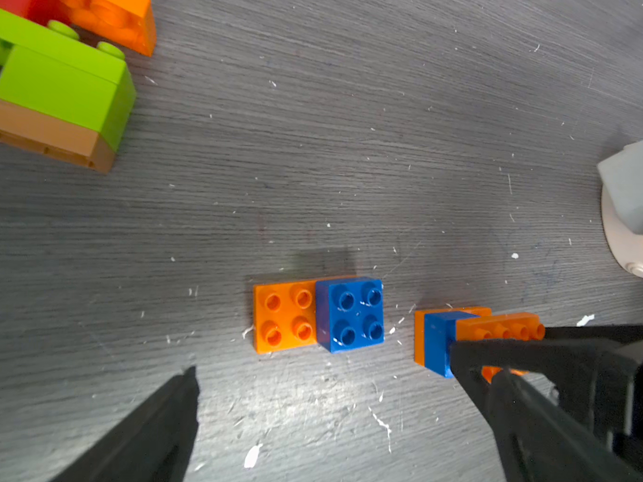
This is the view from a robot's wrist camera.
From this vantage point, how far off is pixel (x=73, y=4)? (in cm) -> 13 centimetres
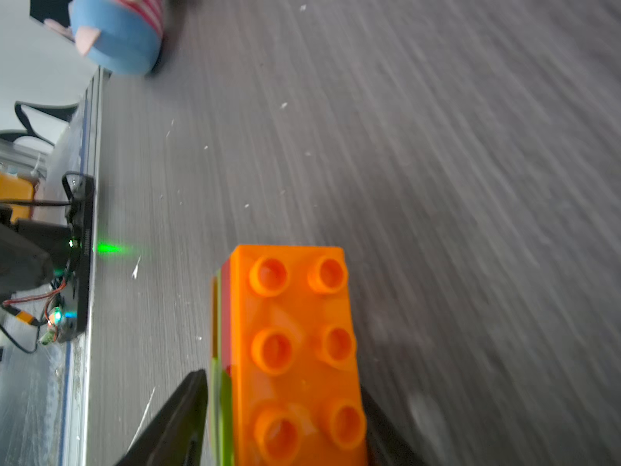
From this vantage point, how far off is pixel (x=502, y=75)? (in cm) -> 9 centimetres
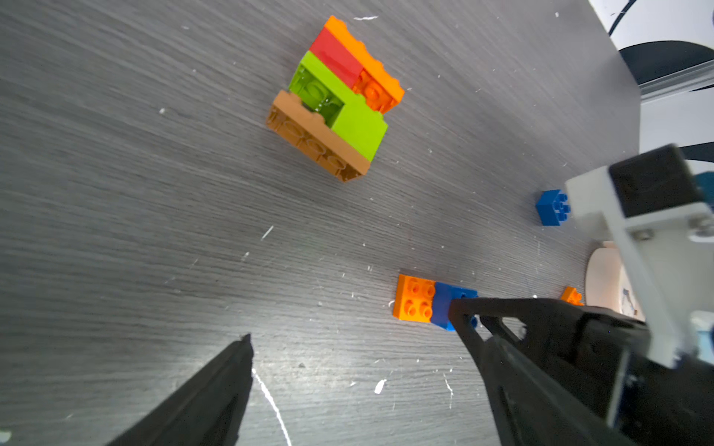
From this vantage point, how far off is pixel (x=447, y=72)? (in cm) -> 25 centimetres
